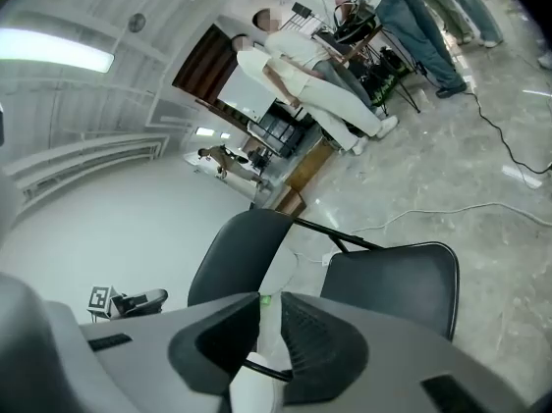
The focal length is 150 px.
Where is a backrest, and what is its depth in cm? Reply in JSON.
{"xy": [238, 260], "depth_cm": 41.5}
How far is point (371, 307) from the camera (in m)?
0.302
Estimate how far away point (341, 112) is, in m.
1.044
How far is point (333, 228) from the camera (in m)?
1.194
